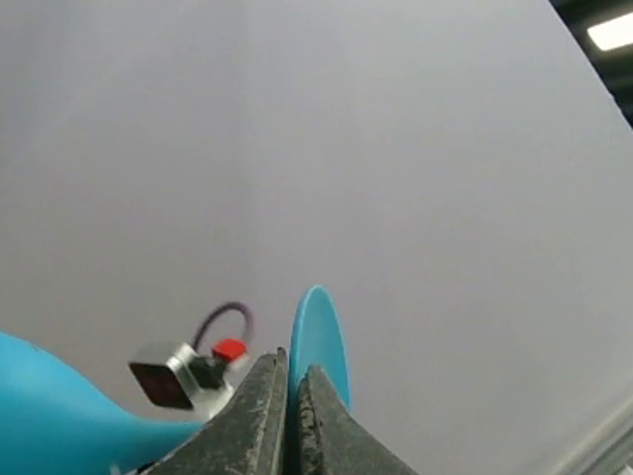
Operator: Estimate the camera's range to the point at <427, 9>. I need it in cm.
Robot: 80.2 cm
Operator: In this picture, how far from the camera is the point at <533, 9> (cm)?
Robot: 82.1 cm
Operator: What's the depth to the point at <446, 172> (cm)?
Robot: 82.8 cm
Operator: In the actual world, the point at <92, 378> is how far from the point at <427, 9> (cm)?
Robot: 59.5 cm
Operator: The point at <598, 365> or the point at <186, 85>, which one's closer?
Robot: the point at <186, 85>
Operator: what depth is the point at <404, 7> at
I need it in cm.
Robot: 79.8 cm
Operator: camera to the point at <92, 378> distance pls
I need it in cm.
Robot: 79.8 cm
